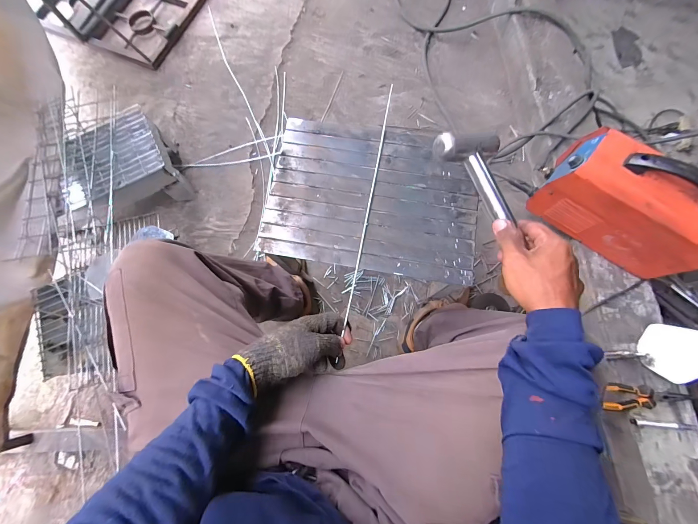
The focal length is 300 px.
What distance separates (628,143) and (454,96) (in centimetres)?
55.0

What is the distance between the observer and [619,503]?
0.718 meters

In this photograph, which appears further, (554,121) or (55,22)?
(55,22)

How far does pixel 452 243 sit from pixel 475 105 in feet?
2.413

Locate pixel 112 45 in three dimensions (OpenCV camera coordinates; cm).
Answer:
(-88.8, -81.4, 111.2)

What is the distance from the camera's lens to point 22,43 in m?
0.813

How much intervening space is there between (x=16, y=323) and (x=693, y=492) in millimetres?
1542

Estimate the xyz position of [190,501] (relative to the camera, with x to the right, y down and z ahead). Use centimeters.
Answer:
(-14.1, 21.3, 26.4)

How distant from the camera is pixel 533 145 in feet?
2.866

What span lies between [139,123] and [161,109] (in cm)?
26.6

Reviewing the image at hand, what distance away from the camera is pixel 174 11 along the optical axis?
114.8 centimetres

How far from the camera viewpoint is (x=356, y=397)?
0.371 metres

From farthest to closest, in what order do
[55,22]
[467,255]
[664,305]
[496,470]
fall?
[55,22], [664,305], [467,255], [496,470]

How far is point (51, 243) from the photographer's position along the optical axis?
0.728 m

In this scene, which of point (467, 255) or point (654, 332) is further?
point (654, 332)

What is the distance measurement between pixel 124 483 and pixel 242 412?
0.105 m

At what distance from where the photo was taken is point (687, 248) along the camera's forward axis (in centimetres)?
58.1

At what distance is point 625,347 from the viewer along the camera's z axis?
2.251ft

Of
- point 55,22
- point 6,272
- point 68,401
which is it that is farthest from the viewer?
point 55,22

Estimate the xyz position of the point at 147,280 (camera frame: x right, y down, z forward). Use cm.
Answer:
(-26.7, 2.4, 39.1)

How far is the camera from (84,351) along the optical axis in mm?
667

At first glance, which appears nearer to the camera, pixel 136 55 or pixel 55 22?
pixel 136 55

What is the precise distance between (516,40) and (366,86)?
1.564ft
